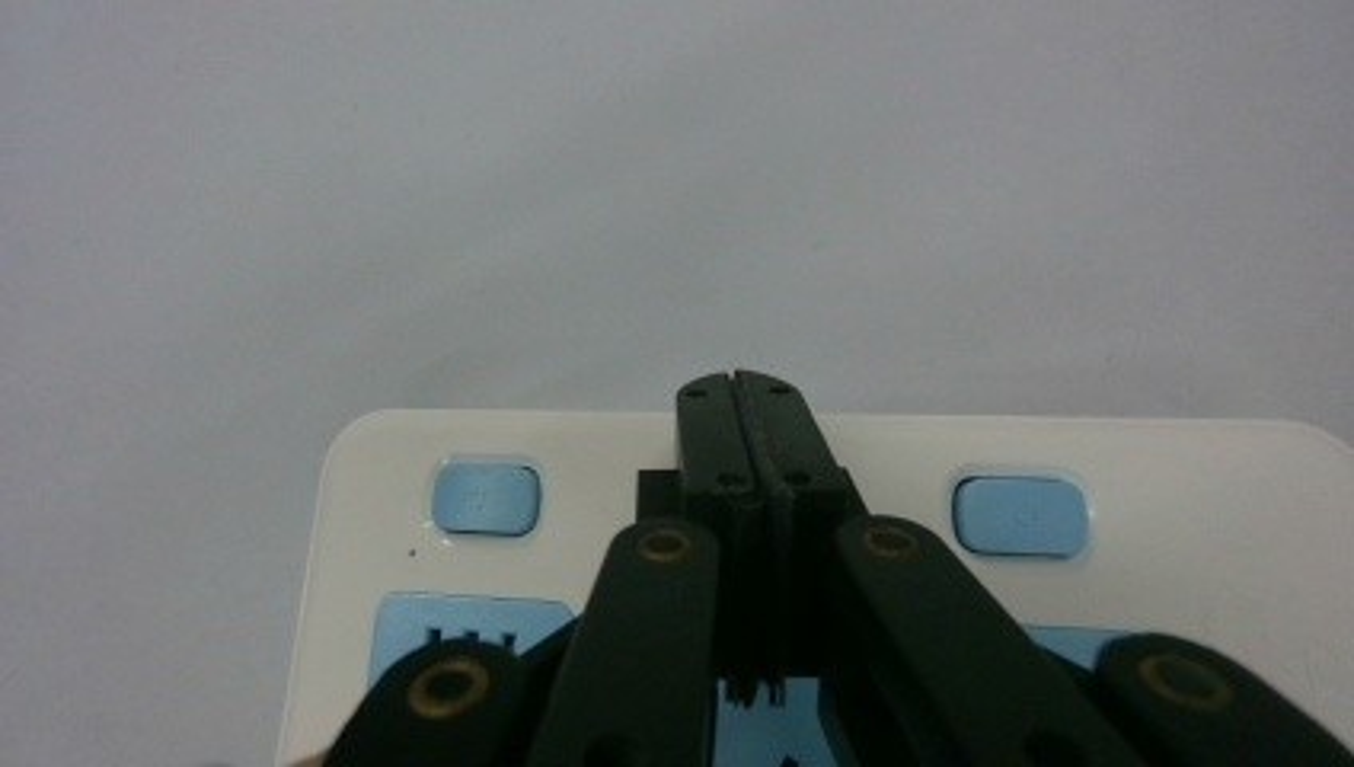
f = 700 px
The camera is 5.7 inches above the table.
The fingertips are 1.3 inches off the table.
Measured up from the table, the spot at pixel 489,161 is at 0.0 inches.
